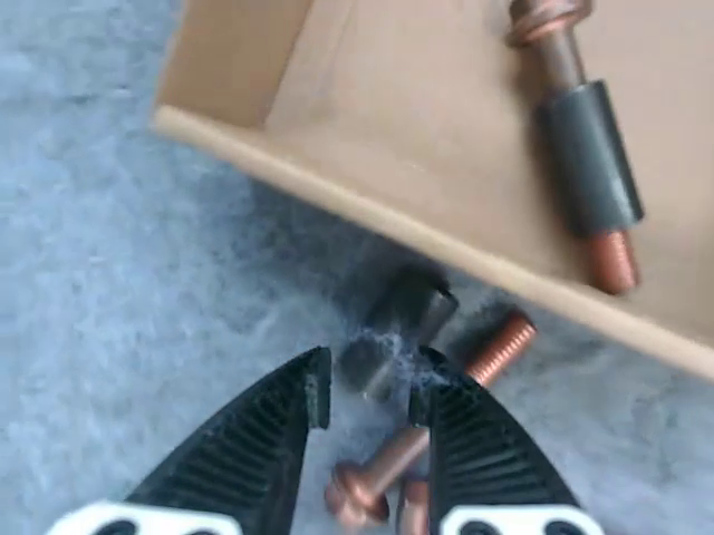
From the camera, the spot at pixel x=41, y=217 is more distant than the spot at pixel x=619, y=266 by 1.3 inches.
